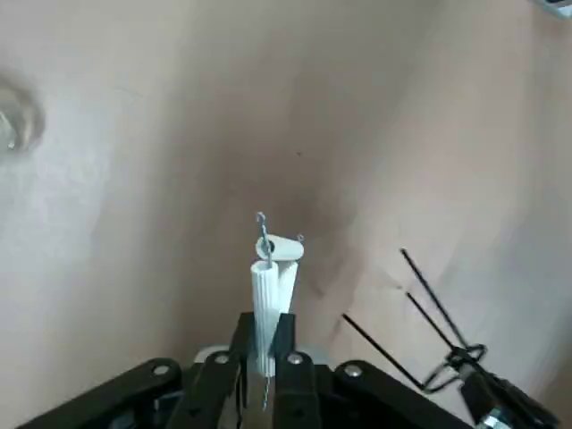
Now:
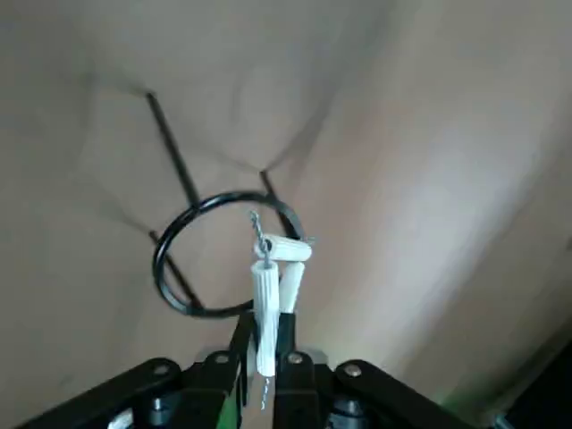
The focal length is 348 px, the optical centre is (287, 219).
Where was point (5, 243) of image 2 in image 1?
hidden
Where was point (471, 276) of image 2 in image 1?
[550, 376]
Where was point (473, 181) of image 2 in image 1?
[542, 299]
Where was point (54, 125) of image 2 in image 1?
[311, 270]
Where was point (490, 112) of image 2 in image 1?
[549, 252]
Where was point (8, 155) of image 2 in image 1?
hidden
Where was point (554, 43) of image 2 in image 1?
out of view
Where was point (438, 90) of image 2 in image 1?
[511, 242]
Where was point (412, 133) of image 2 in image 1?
[495, 268]
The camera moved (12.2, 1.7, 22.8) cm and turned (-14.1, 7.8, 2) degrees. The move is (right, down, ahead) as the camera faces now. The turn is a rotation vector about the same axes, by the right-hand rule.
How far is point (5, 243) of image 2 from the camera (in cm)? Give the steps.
Match in image 1: hidden, so can't triangulate
Estimated depth ~ 25.2 cm
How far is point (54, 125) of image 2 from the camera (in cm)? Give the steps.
Match in image 1: (311, 270)
Lens distortion: small
With the camera's turn undone = (311, 270) rotated by (14.1, -7.8, -2) degrees = (264, 184)
Shift in x = 264 - 54 = 210 px
Pixels from centre = 264 - 287 = -23 px
Depth = (focal length * move right - pixels from centre * move ahead) / shift = (348 * 12.2 - (-23) * 22.8) / 210 = (4245.6 - (-524.4)) / 210 = 4770 / 210 = 22.7 cm
